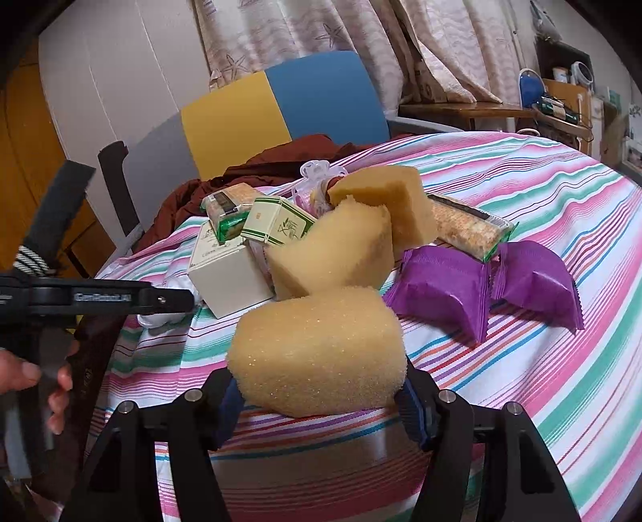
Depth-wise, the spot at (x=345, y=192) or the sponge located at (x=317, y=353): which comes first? The sponge located at (x=317, y=353).
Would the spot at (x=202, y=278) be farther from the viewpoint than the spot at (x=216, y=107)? Nope.
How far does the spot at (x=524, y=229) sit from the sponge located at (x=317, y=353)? Approximately 210mm.
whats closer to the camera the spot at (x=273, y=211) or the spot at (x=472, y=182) The spot at (x=273, y=211).
